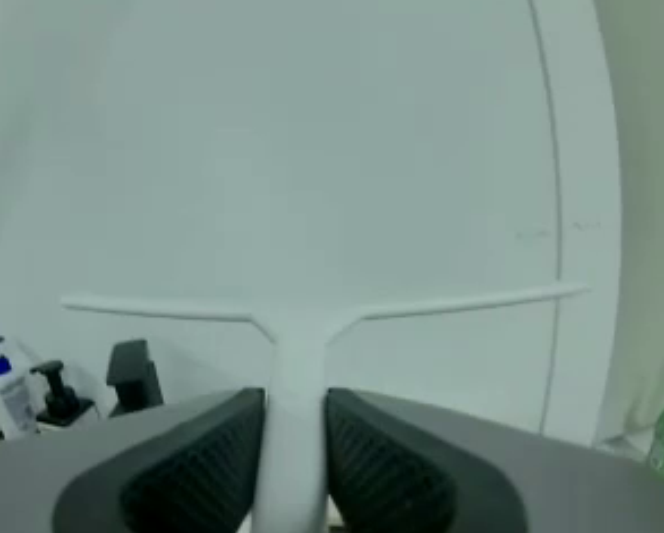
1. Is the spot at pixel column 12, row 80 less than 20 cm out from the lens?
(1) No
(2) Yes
(1) No
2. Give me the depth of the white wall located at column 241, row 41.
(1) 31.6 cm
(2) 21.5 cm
(1) 31.6 cm
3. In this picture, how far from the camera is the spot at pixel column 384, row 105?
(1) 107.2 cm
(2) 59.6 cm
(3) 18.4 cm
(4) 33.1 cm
(4) 33.1 cm
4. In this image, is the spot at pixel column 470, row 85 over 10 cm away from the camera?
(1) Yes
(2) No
(1) Yes
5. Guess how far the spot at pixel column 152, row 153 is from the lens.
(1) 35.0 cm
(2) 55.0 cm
(1) 35.0 cm
